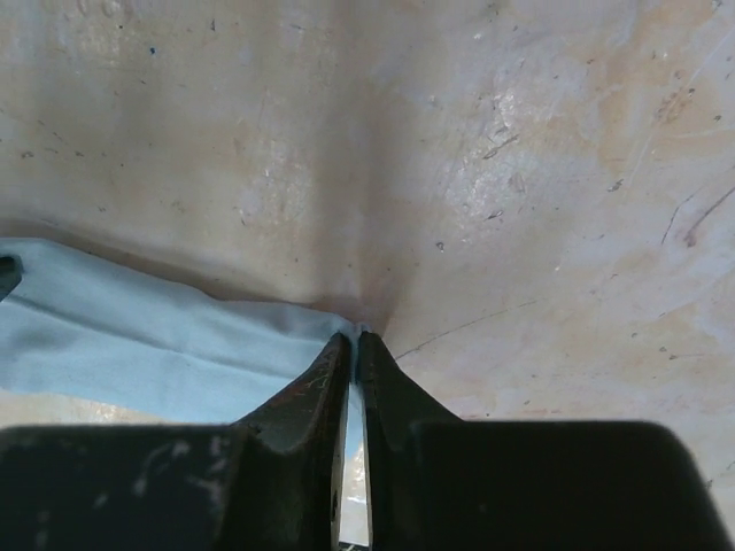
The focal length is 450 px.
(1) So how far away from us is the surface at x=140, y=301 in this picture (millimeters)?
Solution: 141mm.
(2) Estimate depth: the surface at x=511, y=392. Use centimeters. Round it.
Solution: 16cm.
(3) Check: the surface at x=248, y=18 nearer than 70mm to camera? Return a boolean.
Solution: False
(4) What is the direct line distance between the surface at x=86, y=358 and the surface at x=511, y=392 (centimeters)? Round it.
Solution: 15cm.
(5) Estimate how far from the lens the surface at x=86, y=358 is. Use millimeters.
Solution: 154mm.
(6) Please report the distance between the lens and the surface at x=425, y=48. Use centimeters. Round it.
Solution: 11cm.
